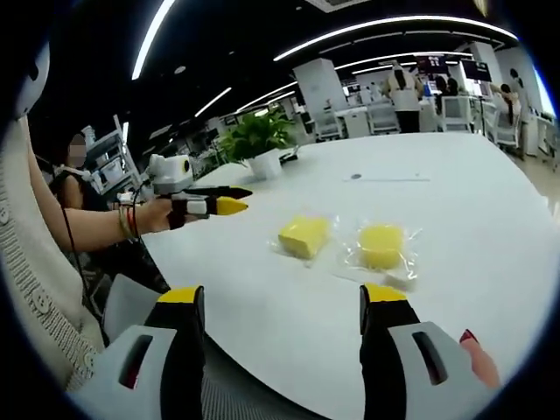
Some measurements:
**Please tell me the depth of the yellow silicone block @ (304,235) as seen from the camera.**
0.354 m.

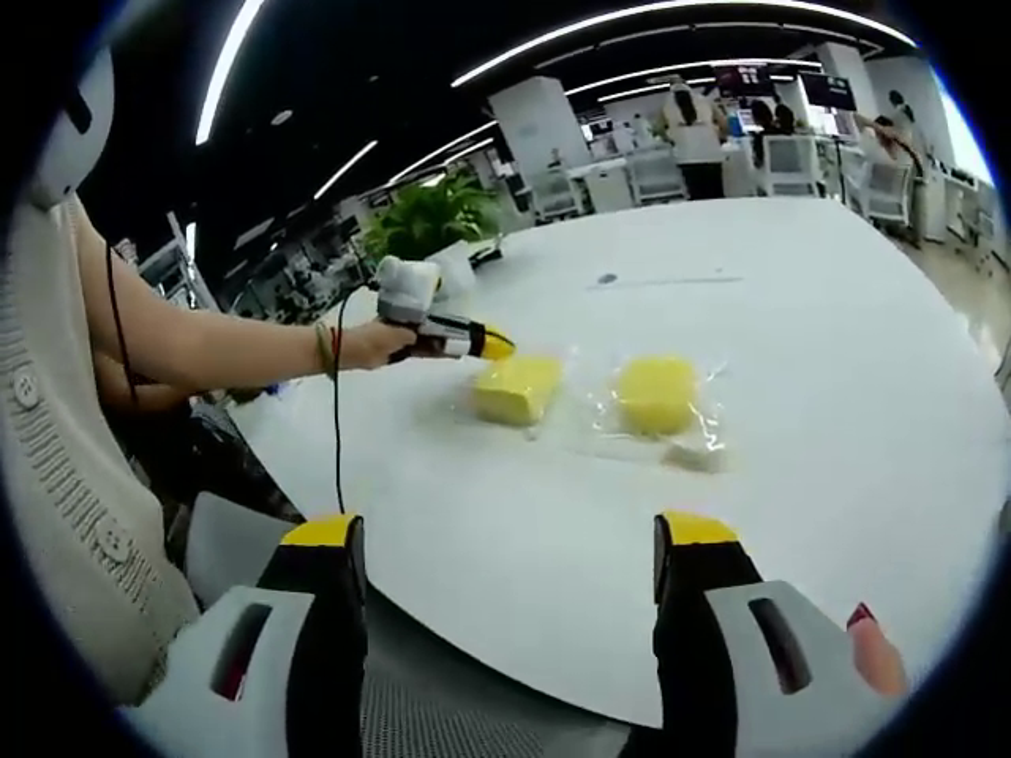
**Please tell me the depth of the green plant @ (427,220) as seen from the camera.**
0.731 m.

